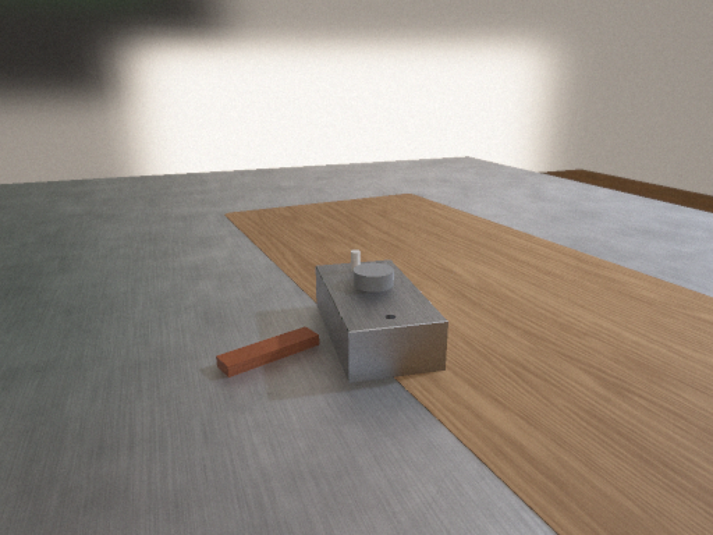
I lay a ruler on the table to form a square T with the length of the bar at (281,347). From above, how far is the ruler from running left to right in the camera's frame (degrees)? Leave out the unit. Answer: 52
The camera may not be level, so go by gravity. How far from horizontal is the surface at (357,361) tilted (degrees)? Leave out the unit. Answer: 90
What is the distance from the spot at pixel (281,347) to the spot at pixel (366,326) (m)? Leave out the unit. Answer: 0.060
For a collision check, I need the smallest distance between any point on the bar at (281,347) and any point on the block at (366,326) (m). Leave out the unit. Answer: 0.008
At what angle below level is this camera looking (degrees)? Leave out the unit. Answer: 20
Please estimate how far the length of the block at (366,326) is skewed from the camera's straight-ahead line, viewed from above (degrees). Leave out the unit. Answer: 13
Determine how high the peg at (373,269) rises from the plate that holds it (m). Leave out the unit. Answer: 0.010
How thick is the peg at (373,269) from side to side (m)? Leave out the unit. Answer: 0.026
